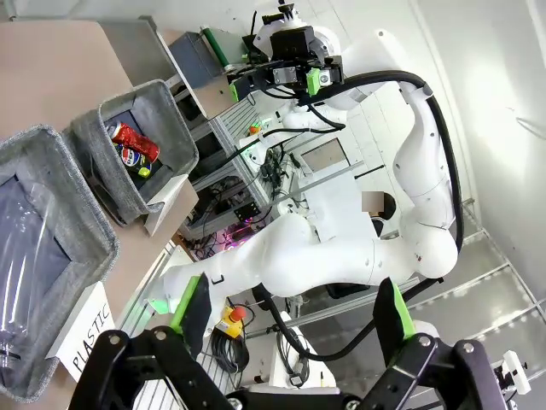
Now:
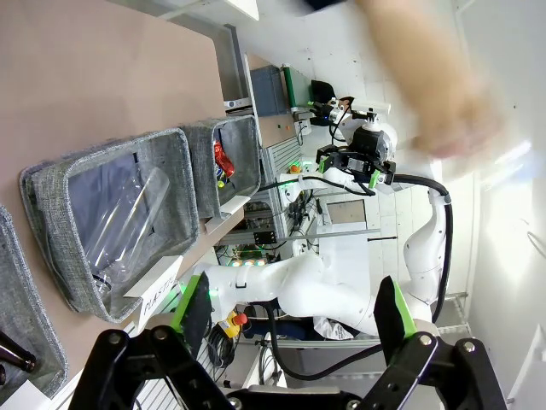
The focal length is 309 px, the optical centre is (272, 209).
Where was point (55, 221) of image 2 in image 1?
out of view
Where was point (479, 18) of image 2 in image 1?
out of view
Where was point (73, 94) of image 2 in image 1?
out of view
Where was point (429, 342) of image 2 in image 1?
on the gripper
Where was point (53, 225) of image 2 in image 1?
out of view
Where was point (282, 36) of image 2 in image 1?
[200, 4]
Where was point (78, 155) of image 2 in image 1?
out of view
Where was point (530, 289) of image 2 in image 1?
[537, 175]
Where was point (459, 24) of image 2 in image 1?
out of view
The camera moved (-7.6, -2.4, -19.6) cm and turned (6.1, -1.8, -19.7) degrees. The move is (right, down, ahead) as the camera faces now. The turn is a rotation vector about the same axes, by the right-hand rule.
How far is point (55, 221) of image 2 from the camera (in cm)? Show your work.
Same point in image 1: out of view, so can't triangulate
Depth ≈ 29.8 cm
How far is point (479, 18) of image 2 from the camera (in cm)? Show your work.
Same point in image 1: out of view, so can't triangulate
Depth ≈ 230.0 cm
